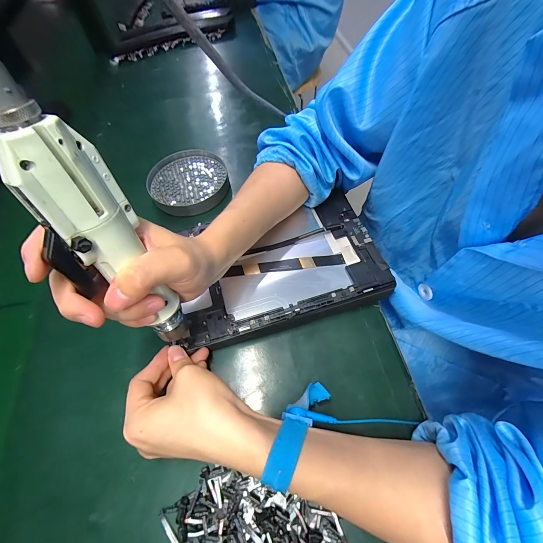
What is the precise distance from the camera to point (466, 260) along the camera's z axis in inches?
8.87

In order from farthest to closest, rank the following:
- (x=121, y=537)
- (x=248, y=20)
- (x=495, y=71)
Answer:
1. (x=248, y=20)
2. (x=121, y=537)
3. (x=495, y=71)

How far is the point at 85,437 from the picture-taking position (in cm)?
26.7

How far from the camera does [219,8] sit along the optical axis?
0.704 meters

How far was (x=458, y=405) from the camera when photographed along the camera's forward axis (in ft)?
1.221

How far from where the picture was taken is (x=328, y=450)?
20.5 centimetres

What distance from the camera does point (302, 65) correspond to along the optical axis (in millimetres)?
1000

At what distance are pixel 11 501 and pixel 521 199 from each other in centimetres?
45.6

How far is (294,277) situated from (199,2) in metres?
0.878

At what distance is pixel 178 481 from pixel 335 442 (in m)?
0.143

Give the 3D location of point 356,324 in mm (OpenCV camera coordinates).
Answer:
(93, 58, 310)

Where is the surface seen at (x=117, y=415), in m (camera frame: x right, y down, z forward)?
(-0.147, 0.138, 0.272)

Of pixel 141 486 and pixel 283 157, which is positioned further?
pixel 283 157

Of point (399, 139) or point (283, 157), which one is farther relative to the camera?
point (283, 157)

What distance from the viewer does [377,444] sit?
22.3cm

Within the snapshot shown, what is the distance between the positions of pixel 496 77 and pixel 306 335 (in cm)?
25.9

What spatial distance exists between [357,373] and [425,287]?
0.131 meters

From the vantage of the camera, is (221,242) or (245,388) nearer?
(221,242)

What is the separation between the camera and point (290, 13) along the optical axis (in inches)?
34.54

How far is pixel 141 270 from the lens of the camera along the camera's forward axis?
177mm

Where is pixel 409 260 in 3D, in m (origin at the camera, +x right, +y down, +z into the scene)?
(0.175, -0.014, 0.360)

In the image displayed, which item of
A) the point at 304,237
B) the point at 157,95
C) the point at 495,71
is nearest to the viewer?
the point at 495,71

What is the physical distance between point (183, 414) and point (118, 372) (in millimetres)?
126
